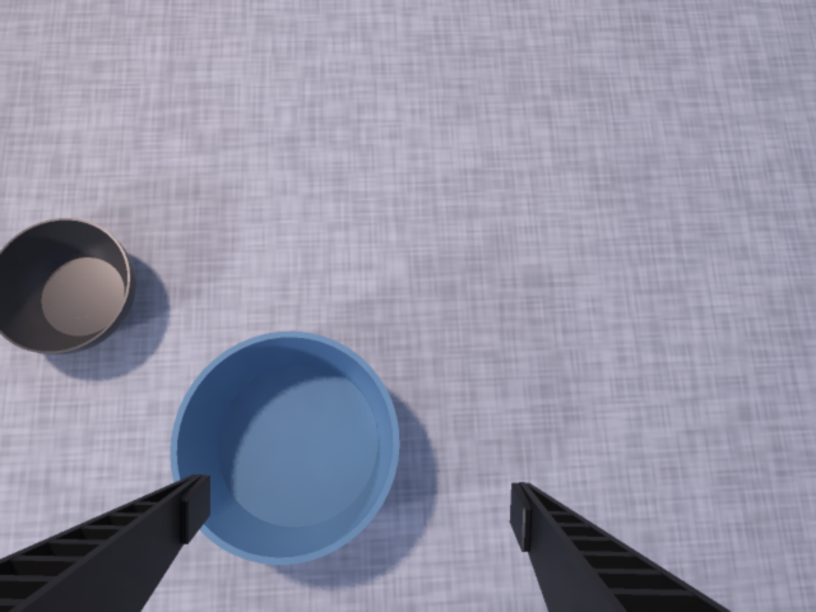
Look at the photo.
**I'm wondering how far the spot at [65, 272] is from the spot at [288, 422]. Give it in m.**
0.177

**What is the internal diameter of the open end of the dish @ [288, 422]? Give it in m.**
0.116

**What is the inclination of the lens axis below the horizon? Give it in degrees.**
77

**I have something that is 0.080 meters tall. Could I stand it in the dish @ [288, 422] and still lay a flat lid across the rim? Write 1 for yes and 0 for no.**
0

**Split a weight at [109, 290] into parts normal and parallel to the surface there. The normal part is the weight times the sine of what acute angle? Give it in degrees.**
90

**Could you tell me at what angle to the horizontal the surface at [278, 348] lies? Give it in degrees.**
80

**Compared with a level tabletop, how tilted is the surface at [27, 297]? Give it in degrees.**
47

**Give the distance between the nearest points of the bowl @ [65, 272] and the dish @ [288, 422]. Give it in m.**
0.067

